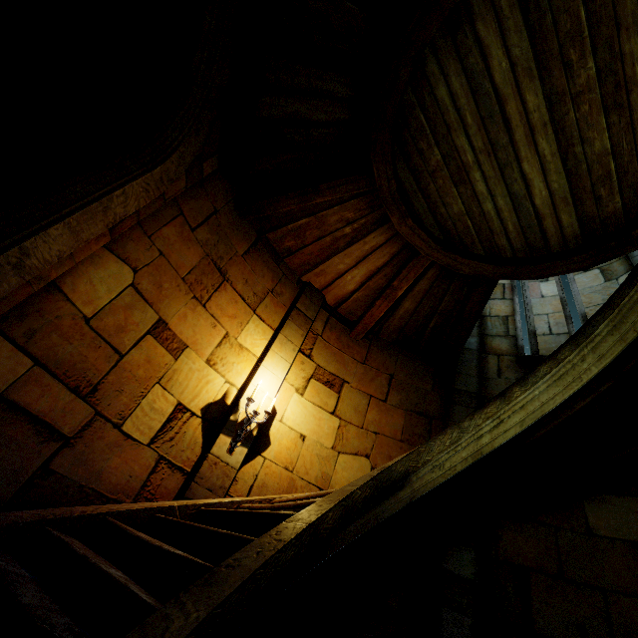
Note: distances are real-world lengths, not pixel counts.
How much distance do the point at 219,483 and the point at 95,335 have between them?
2359 millimetres

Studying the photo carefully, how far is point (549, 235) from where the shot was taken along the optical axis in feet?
13.9

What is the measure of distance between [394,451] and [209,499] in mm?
3091

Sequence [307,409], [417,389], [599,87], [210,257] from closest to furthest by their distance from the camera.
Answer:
[599,87]
[210,257]
[307,409]
[417,389]

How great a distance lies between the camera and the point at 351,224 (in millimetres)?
5410

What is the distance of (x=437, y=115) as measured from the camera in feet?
12.3

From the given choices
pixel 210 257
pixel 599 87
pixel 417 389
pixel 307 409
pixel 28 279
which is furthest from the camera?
pixel 417 389

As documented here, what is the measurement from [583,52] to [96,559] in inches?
234

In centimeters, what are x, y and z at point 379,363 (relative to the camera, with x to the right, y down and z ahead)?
(125, 92, 662)

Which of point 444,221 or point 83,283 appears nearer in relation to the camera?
point 83,283

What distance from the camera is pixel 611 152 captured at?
346 cm

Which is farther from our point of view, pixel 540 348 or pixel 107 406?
pixel 540 348

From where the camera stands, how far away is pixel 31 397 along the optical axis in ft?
9.88

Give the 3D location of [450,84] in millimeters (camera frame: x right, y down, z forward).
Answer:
(1447, -2592, 3521)

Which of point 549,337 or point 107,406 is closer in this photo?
point 107,406

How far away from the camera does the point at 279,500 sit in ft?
13.0

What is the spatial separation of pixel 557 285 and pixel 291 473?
7.29 m

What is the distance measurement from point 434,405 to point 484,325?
2608mm

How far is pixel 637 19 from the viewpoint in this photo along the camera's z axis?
9.19ft

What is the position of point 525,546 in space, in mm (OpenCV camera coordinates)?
(2850, 3138, 4395)

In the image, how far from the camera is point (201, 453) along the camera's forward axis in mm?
4242

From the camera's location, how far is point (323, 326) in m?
6.53

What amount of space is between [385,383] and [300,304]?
229 cm
